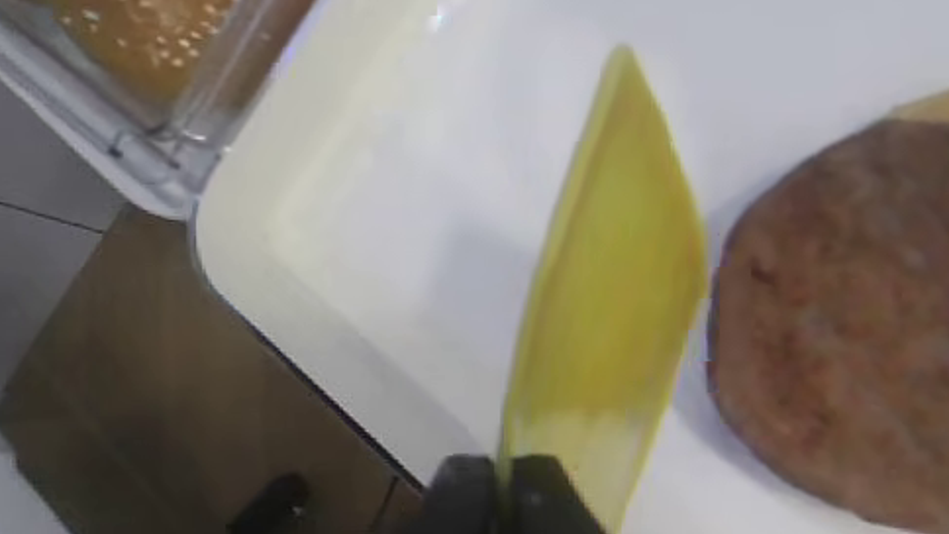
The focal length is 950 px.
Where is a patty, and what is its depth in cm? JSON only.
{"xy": [920, 322], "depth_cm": 20.4}
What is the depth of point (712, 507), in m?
0.25
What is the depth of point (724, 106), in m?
0.26
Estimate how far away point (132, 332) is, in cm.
135.5
